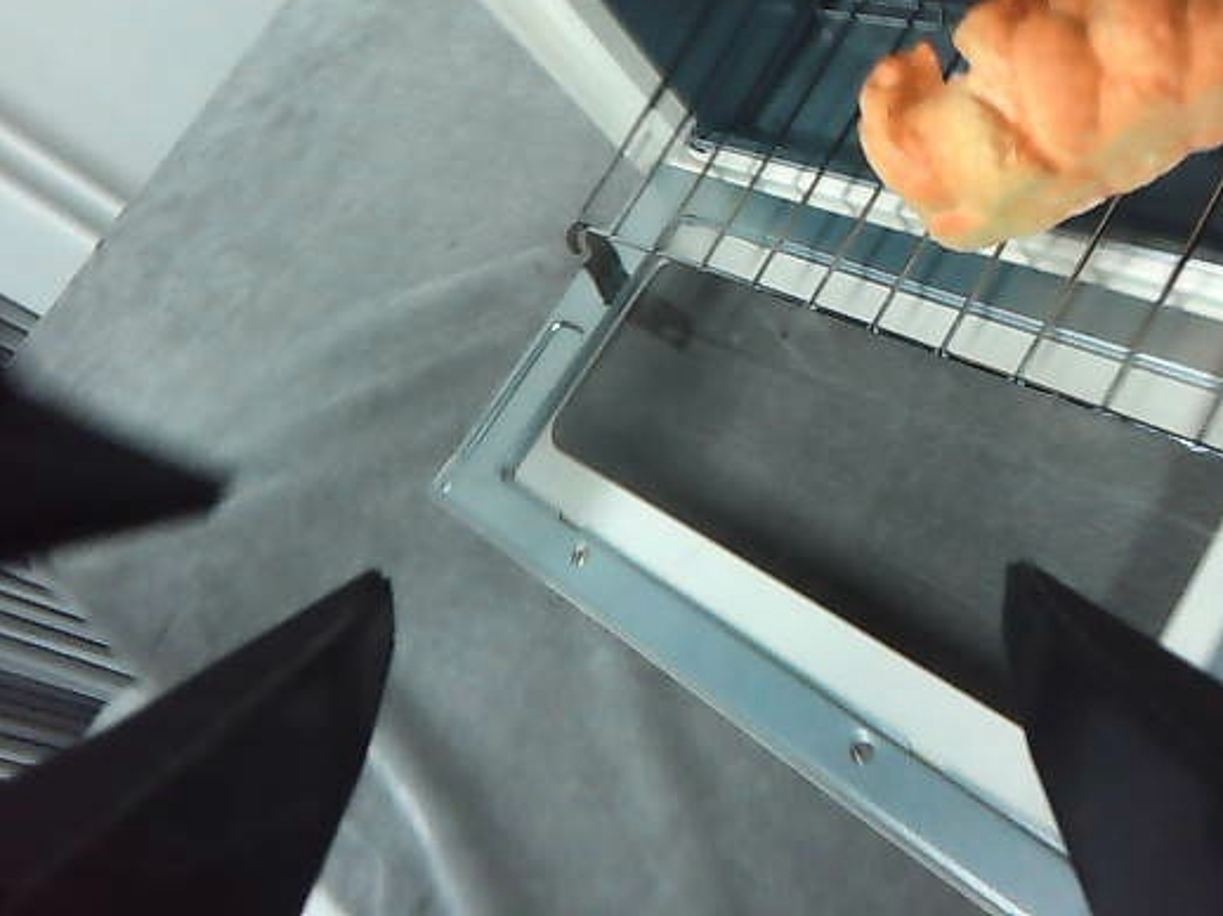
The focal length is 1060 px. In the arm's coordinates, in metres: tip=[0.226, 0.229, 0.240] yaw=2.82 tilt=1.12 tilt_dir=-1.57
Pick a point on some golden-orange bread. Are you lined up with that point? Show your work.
Golden-orange bread: pixel (1162, 41)
Where the gripper would land if it went straight down: (1150, 909)
Offset right in the image ≈ 0.070 m
Offset up in the image ≈ 0.152 m
Image right, in the arm's axes = (cos(yaw), sin(yaw)) = (cos(2.82), sin(2.82)) = (-0.949, 0.316)
Image up, in the arm's axes = (-sin(yaw), cos(yaw)) = (-0.316, -0.949)
Move = offset right × image right + offset up × image up = 0.070 × (-0.949, 0.316) + 0.152 × (-0.316, -0.949) = (-0.114, -0.122) m
Goal = tip + move = (0.226, 0.229) + (-0.114, -0.122) = (0.112, 0.107) m
Distance to move = √((-0.114)² + (-0.122)²) = 0.167 m
Lined up (within 0.02 m)? 0.167 ≥ 0.02, so no
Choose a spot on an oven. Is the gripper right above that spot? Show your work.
Oven: pixel (780, 442)
Where the gripper would land if it went straight down: (1150, 909)
Offset right in the image ≈ -0.089 m
Offset up in the image ≈ 0.157 m
Image right, in the arm's axes = (cos(yaw), sin(yaw)) = (cos(2.82), sin(2.82)) = (-0.949, 0.316)
Image up, in the arm's axes = (-sin(yaw), cos(yaw)) = (-0.316, -0.949)
Move = offset right × image right + offset up × image up = -0.089 × (-0.949, 0.316) + 0.157 × (-0.316, -0.949) = (0.035, -0.177) m
Goal = tip + move = (0.226, 0.229) + (0.035, -0.177) = (0.261, 0.052) m
Distance to move = √(0.035² + (-0.177)²) = 0.180 m
Lined up (within 0.02 m)? 0.180 ≥ 0.02, so no
